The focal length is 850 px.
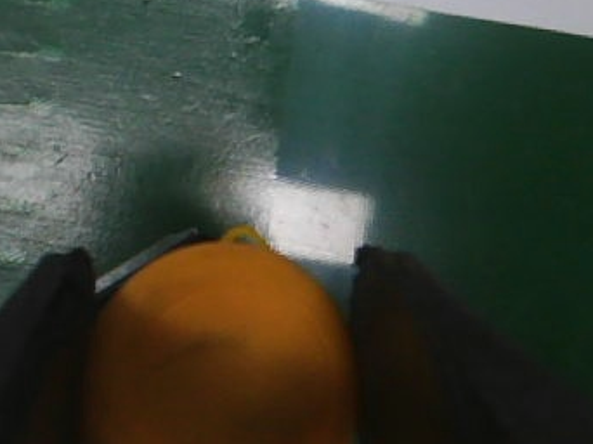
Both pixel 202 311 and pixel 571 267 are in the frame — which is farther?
pixel 571 267

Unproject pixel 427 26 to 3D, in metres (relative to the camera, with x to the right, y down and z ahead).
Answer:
(0.037, -0.055, 0.239)

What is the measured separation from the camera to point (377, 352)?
0.121 m

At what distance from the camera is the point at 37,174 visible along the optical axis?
0.227 meters

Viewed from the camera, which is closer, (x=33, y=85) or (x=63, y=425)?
(x=63, y=425)

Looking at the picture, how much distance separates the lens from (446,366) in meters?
0.095

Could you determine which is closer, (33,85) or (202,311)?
(202,311)

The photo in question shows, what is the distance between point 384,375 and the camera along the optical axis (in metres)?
0.117

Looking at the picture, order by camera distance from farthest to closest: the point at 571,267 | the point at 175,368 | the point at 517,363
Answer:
the point at 571,267 → the point at 175,368 → the point at 517,363

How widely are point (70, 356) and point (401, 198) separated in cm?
14.2

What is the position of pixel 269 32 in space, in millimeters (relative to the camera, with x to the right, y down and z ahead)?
(-7, -53, 234)

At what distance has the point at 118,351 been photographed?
0.389 ft

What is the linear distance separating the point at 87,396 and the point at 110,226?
0.377 ft

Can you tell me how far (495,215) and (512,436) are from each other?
168 millimetres

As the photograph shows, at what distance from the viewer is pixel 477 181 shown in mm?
242

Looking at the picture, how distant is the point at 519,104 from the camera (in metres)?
0.243

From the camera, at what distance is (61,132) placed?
22.8 cm

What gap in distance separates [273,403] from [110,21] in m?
0.144

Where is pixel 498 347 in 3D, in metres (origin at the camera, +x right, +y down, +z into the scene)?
(0.022, 0.013, 0.097)

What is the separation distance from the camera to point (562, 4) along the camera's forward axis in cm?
31.6

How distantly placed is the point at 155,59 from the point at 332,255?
2.87 inches

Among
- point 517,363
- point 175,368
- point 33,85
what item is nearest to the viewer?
point 517,363

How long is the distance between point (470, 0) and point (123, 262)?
0.540ft
